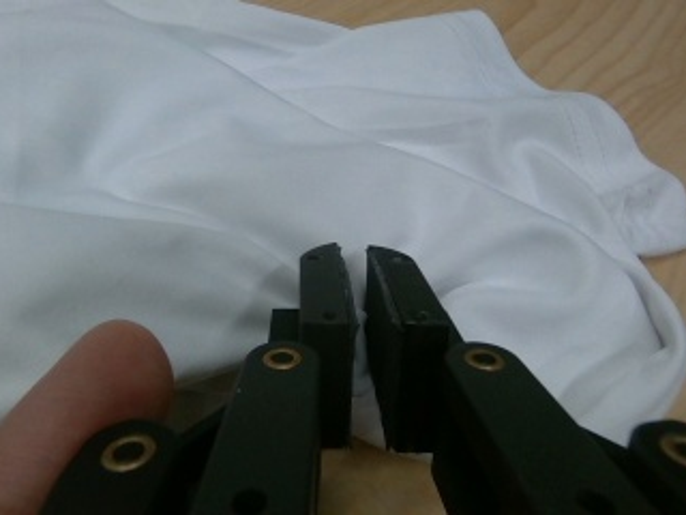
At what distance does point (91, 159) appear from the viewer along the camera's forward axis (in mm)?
112

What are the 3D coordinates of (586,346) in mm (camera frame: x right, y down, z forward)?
(53, 19, 104)

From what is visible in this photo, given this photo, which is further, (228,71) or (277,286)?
(228,71)

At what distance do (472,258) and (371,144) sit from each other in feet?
0.136

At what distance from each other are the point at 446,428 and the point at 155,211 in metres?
0.075

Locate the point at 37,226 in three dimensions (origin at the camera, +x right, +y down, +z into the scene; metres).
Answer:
(-0.061, -0.006, 0.089)

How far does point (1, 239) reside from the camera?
87 mm

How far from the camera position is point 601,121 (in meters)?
0.160

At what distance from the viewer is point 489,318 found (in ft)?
0.334

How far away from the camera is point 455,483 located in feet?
0.230

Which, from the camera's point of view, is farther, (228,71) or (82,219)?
(228,71)

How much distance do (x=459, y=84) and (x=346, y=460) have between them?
128 millimetres

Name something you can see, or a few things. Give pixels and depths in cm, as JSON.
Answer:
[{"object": "cloth", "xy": [179, 194], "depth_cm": 10.7}]

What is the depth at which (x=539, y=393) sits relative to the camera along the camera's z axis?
64mm

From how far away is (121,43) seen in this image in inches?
5.13

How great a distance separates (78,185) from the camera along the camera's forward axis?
10.6 cm

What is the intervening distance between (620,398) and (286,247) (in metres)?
0.078

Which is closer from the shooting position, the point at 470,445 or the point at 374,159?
the point at 470,445
